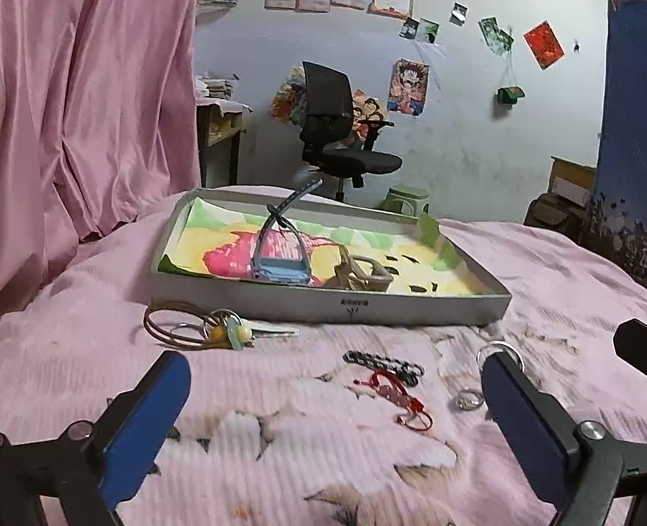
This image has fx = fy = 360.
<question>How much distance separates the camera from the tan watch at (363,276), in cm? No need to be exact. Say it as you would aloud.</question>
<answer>thirty-one centimetres</answer>
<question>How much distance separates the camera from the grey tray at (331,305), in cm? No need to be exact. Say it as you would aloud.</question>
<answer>twenty-nine centimetres</answer>
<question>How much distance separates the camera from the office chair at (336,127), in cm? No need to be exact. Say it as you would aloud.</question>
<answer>one hundred eighty-seven centimetres</answer>
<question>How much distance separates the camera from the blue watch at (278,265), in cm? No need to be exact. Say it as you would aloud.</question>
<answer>thirty-four centimetres</answer>
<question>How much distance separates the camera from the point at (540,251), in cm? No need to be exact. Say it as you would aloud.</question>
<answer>sixty centimetres</answer>
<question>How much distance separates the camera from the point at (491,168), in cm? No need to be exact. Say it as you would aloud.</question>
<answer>two hundred thirty-seven centimetres</answer>
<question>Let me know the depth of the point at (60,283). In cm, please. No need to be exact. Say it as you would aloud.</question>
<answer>twenty-nine centimetres</answer>
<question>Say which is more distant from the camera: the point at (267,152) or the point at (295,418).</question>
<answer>the point at (267,152)</answer>
